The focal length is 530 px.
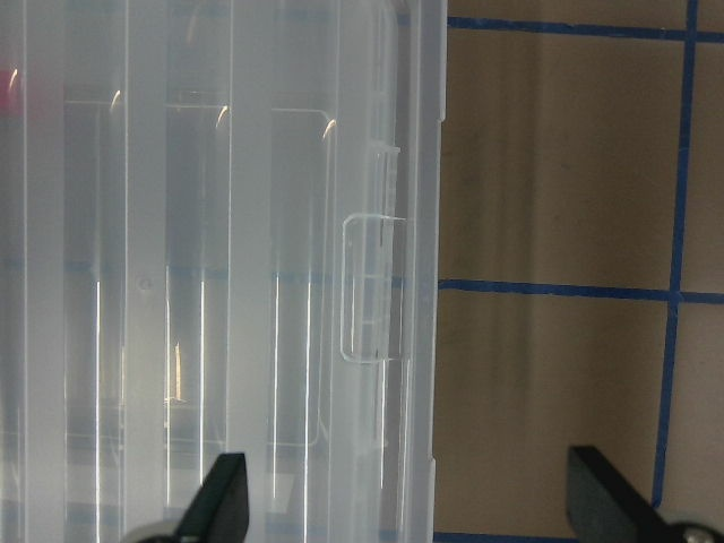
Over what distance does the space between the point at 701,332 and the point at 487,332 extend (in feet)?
0.66

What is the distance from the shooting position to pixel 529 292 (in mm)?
486

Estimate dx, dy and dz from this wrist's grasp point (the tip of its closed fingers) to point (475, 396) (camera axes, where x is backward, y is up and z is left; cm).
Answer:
(-32.9, -5.9, -9.2)

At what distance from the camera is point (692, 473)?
493 mm

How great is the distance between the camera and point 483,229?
48.4cm

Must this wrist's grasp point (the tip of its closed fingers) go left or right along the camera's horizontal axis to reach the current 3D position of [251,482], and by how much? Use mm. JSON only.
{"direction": "left", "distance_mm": 97}

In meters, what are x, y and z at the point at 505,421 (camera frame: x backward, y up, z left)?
(-0.491, -0.140, -0.131)

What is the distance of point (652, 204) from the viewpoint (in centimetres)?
48.3

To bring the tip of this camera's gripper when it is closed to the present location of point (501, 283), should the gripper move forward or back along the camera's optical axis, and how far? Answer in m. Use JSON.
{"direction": "forward", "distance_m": 0.326}

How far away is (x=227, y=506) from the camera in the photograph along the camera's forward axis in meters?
0.13

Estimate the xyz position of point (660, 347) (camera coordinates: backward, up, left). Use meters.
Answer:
(-0.488, -0.071, -0.275)

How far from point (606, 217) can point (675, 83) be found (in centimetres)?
13.8

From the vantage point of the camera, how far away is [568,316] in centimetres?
48.7

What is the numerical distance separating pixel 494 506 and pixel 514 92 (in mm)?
384

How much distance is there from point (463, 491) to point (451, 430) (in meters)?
0.06

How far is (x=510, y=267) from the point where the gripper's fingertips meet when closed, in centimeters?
35.3

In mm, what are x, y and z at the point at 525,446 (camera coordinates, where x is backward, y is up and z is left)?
(-492, -163, -151)

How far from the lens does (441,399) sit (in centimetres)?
48.9

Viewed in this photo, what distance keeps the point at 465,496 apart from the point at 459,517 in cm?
2.1

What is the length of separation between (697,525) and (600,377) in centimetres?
41.9

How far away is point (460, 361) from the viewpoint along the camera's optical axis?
0.49 meters

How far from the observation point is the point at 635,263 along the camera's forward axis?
0.48m
